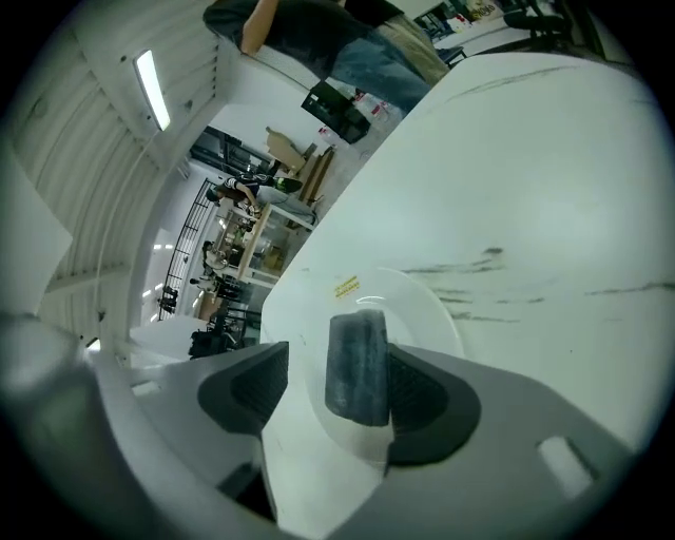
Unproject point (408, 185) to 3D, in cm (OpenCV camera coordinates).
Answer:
(7.5, -8.4, 14.3)

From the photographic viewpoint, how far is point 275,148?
347.8 centimetres

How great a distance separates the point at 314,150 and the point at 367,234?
4436 mm

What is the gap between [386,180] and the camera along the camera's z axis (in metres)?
0.175

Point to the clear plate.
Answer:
(427,306)

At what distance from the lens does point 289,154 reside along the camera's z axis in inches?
140.71

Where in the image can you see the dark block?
[358, 368]

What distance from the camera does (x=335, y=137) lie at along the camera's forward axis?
7.955ft

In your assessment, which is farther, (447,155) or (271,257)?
(271,257)

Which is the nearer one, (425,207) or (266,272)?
(425,207)

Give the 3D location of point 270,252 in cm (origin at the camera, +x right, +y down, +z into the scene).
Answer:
(-127.1, -30.3, 303.6)

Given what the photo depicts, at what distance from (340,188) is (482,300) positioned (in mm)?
2456

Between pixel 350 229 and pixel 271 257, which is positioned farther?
pixel 271 257

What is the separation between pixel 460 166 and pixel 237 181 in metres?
2.210

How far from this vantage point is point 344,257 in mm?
193

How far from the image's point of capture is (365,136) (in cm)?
218.0

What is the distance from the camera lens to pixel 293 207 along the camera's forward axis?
2192 millimetres

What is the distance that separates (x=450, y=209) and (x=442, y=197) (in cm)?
1.5

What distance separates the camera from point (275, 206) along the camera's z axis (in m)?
2.046
